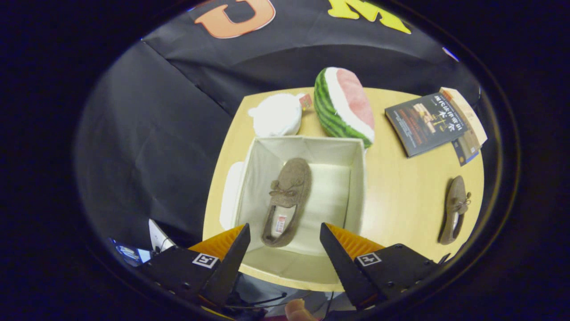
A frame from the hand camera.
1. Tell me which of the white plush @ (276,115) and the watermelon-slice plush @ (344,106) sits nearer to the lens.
watermelon-slice plush
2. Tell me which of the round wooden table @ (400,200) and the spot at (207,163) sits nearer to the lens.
round wooden table @ (400,200)
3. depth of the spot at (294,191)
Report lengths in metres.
0.302
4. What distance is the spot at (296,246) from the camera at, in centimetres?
29.8
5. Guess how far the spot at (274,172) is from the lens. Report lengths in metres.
0.337
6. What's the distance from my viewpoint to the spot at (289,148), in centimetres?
29.4
